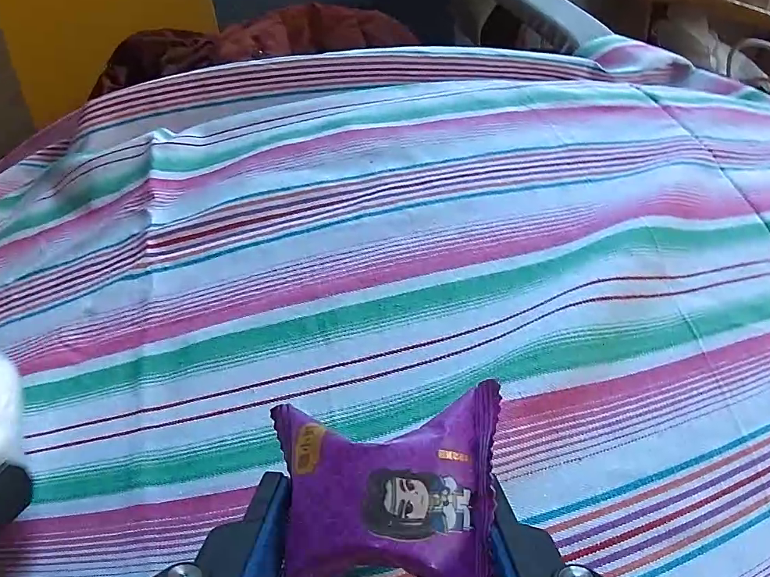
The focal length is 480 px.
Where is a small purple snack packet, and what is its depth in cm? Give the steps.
Pixel: (412, 500)
Endpoints: (291, 497), (494, 502)
Size in pixels = √((494 - 291)² + (502 - 497)²) = 203 px
Physical size ≈ 4.4 cm
Depth = focal length · physical size / size in pixels = 480 · 4.4 / 203 = 10.4 cm
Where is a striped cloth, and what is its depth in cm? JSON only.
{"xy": [751, 391], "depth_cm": 15.2}
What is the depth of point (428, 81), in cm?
28.4
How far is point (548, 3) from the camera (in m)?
0.40
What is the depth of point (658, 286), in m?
0.18
